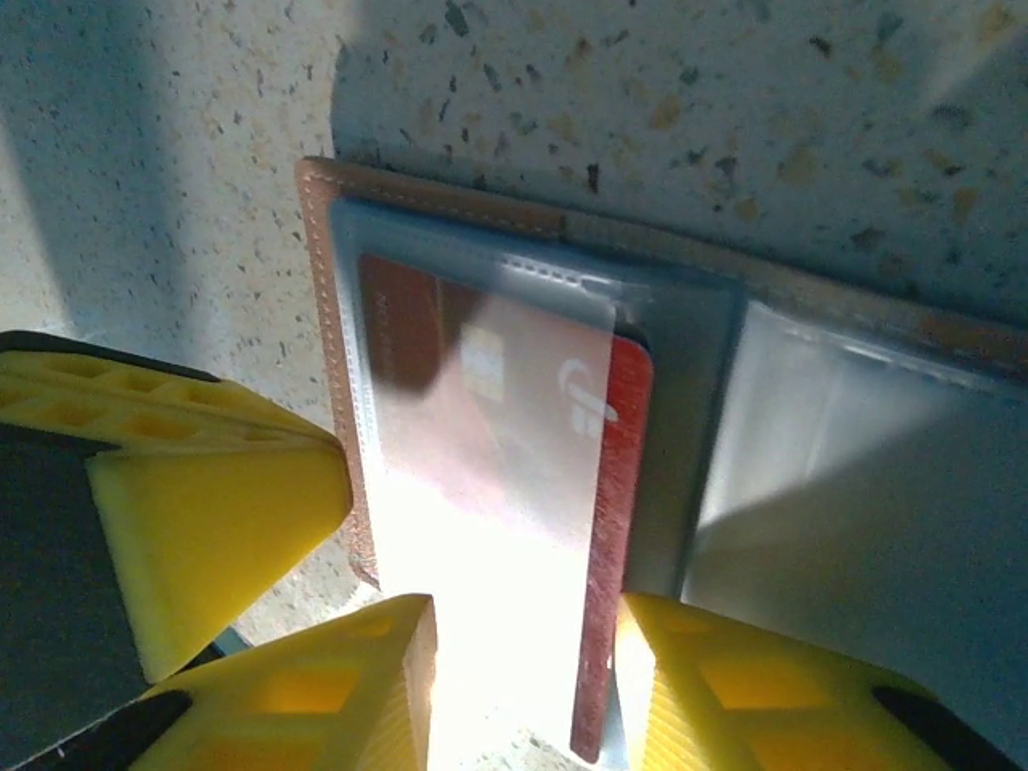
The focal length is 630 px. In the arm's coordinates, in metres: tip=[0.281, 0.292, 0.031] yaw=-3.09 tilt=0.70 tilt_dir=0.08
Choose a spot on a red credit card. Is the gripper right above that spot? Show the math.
Red credit card: pixel (627, 466)
Going straight down, the gripper lands at: (570, 583)
Offset right in the image ≈ 0.008 m
Offset up in the image ≈ 0.027 m
Image right, in the arm's axes = (cos(yaw), sin(yaw)) = (cos(-3.09), sin(-3.09)) = (-0.999, -0.052)
Image up, in the arm's axes = (-sin(yaw), cos(yaw)) = (0.052, -0.999)
Move = offset right · image right + offset up · image up = 0.008 · (-0.999, -0.052) + 0.027 · (0.052, -0.999) = (-0.007, -0.027) m
New position = tip + move = (0.281, 0.292) + (-0.007, -0.027) = (0.274, 0.265) m
Distance to move = √((-0.007)² + (-0.027)²) = 0.028 m
Lined up (within 0.02 m)? 0.028 ≥ 0.02, so no
